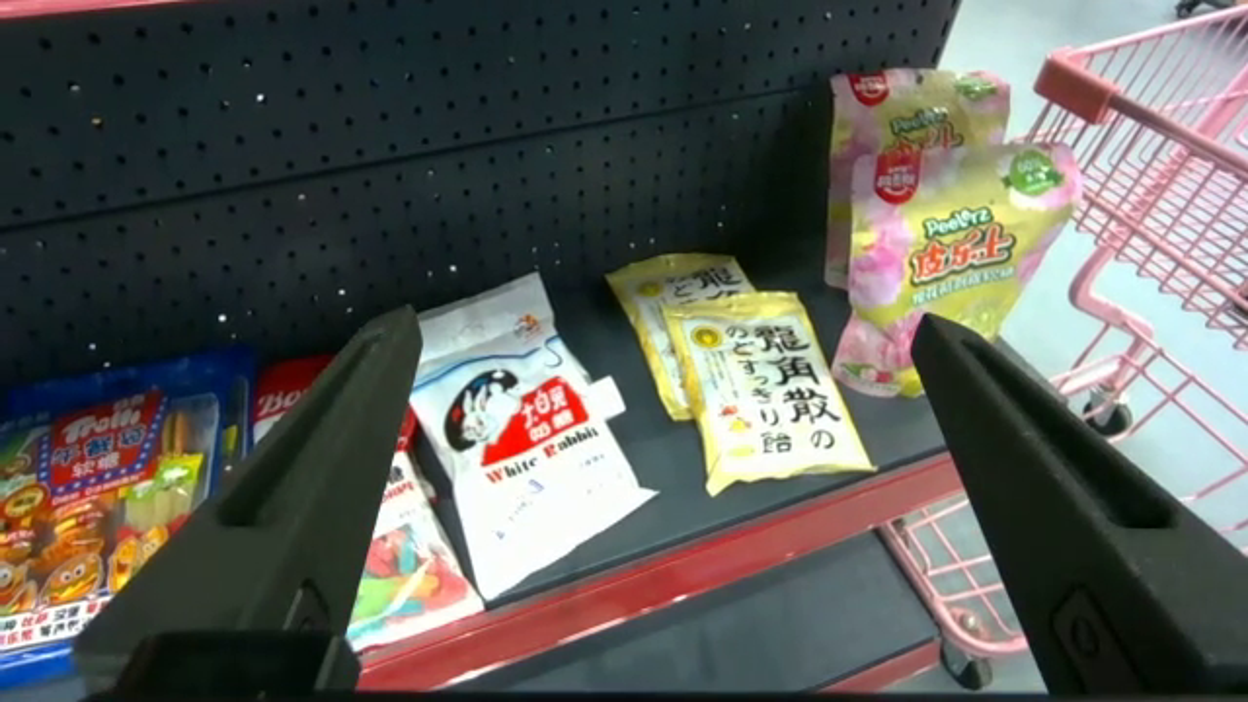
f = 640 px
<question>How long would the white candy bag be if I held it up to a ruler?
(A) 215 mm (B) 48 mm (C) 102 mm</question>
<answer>A</answer>
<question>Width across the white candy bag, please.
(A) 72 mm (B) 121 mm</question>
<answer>B</answer>
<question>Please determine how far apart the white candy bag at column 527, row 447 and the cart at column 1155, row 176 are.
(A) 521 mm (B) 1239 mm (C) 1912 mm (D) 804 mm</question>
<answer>A</answer>
